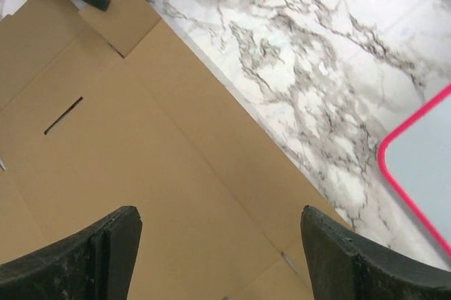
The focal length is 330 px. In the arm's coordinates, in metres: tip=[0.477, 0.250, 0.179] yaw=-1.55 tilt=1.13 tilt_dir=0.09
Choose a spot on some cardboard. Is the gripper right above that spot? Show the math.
Cardboard: at (120, 129)
Where the gripper would land: (252, 234)
Offset right in the image ≈ -0.138 m
Offset up in the image ≈ 0.112 m
Image right, in the arm's axes = (cos(yaw), sin(yaw)) = (cos(-1.55), sin(-1.55)) = (0.021, -1.000)
Image up, in the arm's axes = (-sin(yaw), cos(yaw)) = (1.000, 0.021)
Move = offset right × image right + offset up × image up = -0.138 × (0.021, -1.000) + 0.112 × (1.000, 0.021) = (0.109, 0.140) m
Target = tip + move = (0.477, 0.250) + (0.109, 0.140) = (0.586, 0.390) m
Distance to move = √(0.109² + 0.140²) = 0.177 m
Lined up (within 0.02 m)? 0.177 ≥ 0.02, so no
